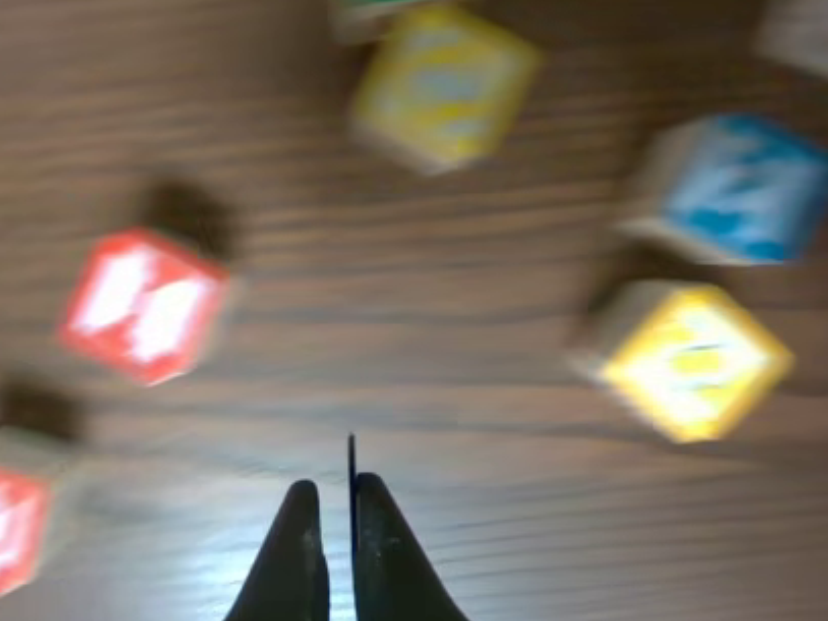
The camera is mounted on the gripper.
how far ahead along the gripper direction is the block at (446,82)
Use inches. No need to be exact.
4 inches
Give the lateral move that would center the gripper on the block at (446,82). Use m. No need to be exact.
Right: 0.03 meters
